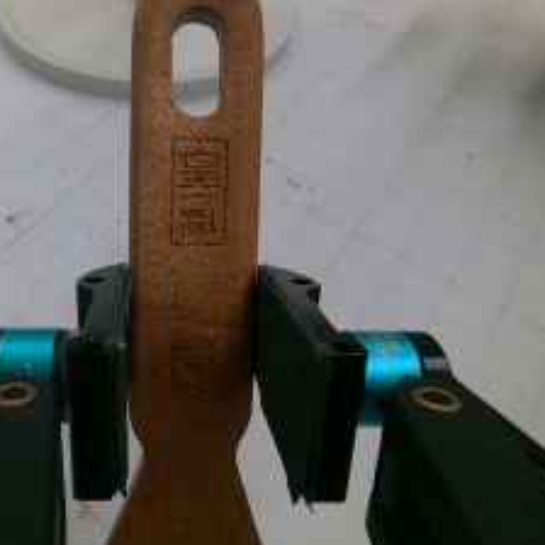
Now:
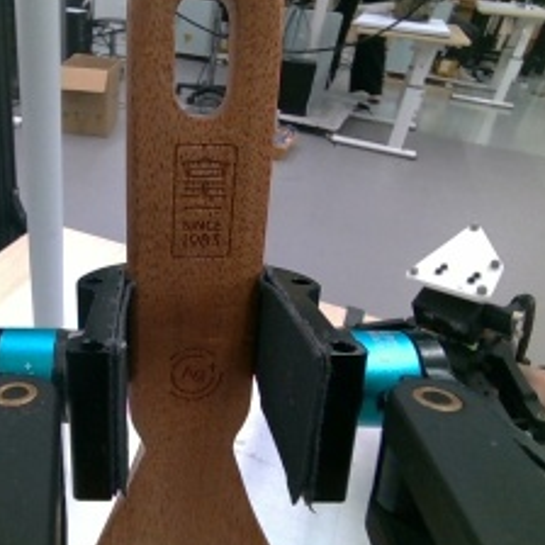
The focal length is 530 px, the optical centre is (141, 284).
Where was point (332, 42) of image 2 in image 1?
out of view
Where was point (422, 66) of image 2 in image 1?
out of view
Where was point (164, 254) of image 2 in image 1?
moved
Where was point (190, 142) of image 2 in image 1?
moved
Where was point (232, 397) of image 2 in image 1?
moved
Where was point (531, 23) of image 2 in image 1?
out of view
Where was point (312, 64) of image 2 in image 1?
out of view
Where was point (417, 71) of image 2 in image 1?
out of view
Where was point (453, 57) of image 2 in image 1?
out of view
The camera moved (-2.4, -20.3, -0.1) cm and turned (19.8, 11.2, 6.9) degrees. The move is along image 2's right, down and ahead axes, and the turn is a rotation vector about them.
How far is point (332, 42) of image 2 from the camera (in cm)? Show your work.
Same point in image 1: out of view, so can't triangulate
Depth by eye ≈ 344.7 cm
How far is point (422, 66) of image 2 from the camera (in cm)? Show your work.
Same point in image 1: out of view, so can't triangulate
Depth by eye ≈ 292.5 cm
